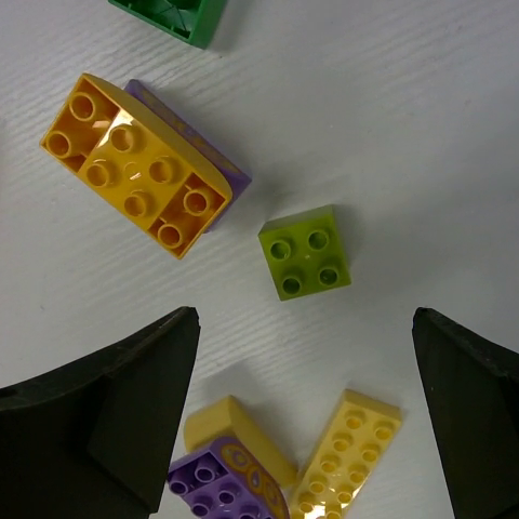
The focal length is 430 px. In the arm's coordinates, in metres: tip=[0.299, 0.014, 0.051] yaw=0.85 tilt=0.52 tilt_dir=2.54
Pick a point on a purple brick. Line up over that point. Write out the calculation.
Purple brick: pixel (218, 480)
Going straight down, the gripper lands at: (309, 282)
Offset right in the picture ≈ -0.041 m
Offset up in the picture ≈ -0.092 m
Picture right, in the arm's axes = (cos(yaw), sin(yaw)) = (cos(0.85), sin(0.85)) = (0.660, 0.751)
Picture up, in the arm's axes = (-sin(yaw), cos(yaw)) = (-0.751, 0.660)
Move = offset right × picture right + offset up × picture up = -0.041 × (0.660, 0.751) + (-0.092) × (-0.751, 0.660) = (0.042, -0.092) m
Target = tip + move = (0.299, 0.014) + (0.042, -0.092) = (0.341, -0.078) m
Distance to move = √(0.042² + (-0.092)²) = 0.101 m
Lined up to begin with (within 0.02 m)? 0.101 ≥ 0.02, so no
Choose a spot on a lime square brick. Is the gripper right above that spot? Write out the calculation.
Lime square brick: pixel (301, 243)
Going straight down, the gripper lands at: (309, 282)
Offset right in the picture ≈ -0.003 m
Offset up in the picture ≈ 0.017 m
Picture right, in the arm's axes = (cos(yaw), sin(yaw)) = (cos(0.85), sin(0.85)) = (0.660, 0.751)
Picture up, in the arm's axes = (-sin(yaw), cos(yaw)) = (-0.751, 0.660)
Move = offset right × picture right + offset up × picture up = -0.003 × (0.660, 0.751) + 0.017 × (-0.751, 0.660) = (-0.015, 0.009) m
Target = tip + move = (0.299, 0.014) + (-0.015, 0.009) = (0.284, 0.023) m
Distance to move = √((-0.015)² + 0.009²) = 0.017 m
Lined up (within 0.02 m)? 0.017 < 0.02, so yes
